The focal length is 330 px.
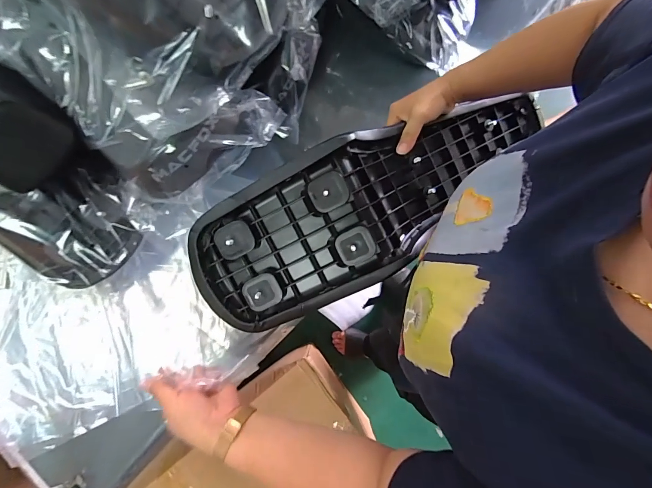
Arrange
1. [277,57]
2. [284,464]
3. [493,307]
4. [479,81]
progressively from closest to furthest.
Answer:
[493,307] → [284,464] → [479,81] → [277,57]

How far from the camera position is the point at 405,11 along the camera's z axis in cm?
55.3

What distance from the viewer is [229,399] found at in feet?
1.295

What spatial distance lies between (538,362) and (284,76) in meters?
0.492

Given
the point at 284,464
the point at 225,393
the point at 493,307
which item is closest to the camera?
the point at 493,307

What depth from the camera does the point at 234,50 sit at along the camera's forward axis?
0.411 m

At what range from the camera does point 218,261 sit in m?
0.449

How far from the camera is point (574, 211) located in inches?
8.79

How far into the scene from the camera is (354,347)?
4.053ft

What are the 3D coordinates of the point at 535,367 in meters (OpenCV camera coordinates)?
(0.122, 0.072, 0.191)

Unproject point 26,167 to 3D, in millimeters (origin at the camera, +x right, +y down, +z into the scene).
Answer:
(-383, -98, 421)

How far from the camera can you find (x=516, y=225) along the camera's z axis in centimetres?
25.7

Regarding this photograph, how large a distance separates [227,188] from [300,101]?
0.639ft

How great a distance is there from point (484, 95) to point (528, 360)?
391 mm

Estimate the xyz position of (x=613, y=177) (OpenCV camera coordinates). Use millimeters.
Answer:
(184, -42, 210)

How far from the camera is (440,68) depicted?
0.610 meters

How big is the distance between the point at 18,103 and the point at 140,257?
253mm

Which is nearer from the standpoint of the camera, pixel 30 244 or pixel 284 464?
pixel 284 464

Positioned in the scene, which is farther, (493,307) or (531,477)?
(493,307)

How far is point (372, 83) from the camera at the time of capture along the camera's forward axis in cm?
73.7

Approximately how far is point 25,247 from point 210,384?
0.352 m

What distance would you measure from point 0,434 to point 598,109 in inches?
32.31

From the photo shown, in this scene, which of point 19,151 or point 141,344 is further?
point 141,344
